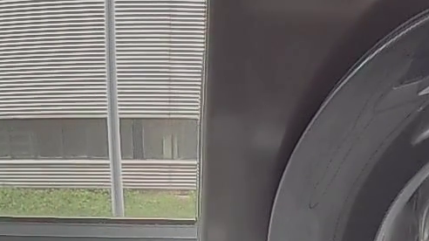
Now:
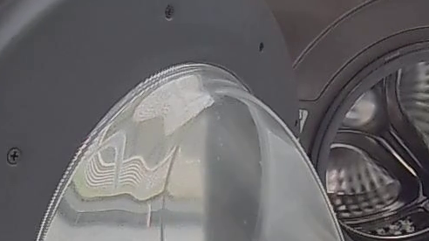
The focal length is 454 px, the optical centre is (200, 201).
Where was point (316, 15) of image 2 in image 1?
[361, 26]
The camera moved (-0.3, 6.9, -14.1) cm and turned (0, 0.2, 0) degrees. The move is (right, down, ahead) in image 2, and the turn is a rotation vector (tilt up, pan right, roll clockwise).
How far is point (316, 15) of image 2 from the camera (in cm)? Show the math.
In image 1: (361, 26)
Lens distortion: too large to triangulate
Depth by eye ~ 46.8 cm
